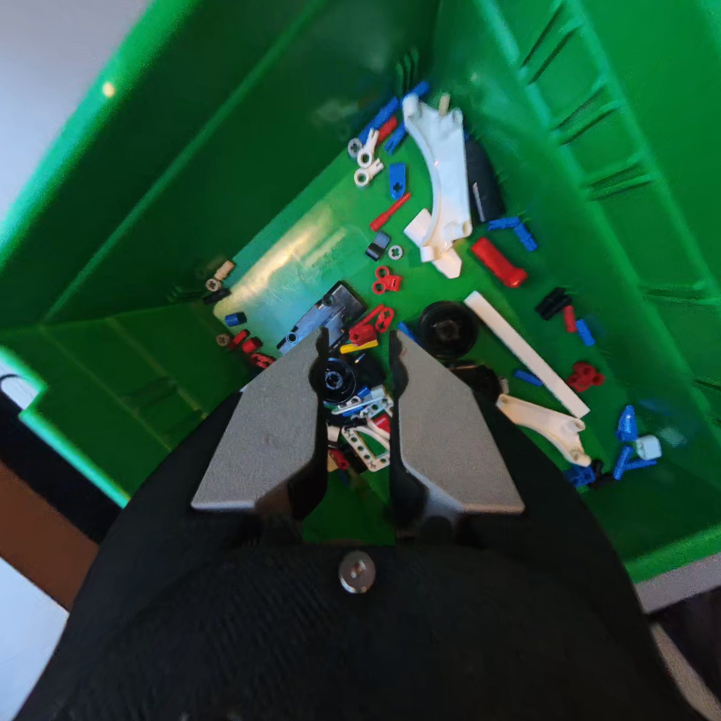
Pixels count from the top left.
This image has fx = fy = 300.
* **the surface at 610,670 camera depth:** 4.0 centimeters
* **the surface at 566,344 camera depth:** 17.8 centimeters
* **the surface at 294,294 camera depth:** 18.3 centimeters
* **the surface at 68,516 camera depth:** 20.4 centimeters
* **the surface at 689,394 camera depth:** 13.7 centimeters
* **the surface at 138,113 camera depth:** 7.8 centimeters
